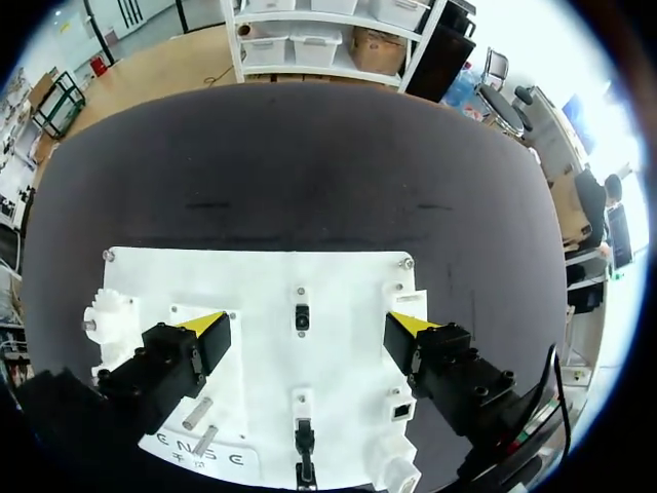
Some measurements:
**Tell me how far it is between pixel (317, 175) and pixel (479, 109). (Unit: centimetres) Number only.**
151.1

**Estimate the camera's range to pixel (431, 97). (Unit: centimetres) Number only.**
115.2

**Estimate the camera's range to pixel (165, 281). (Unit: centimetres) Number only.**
14.5

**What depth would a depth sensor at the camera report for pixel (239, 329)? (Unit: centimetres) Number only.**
14.1

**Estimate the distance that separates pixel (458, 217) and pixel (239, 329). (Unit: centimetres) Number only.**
23.2

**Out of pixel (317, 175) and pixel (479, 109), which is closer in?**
pixel (317, 175)

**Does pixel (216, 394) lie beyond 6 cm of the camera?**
Yes.

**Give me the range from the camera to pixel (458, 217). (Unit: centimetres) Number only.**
19.6

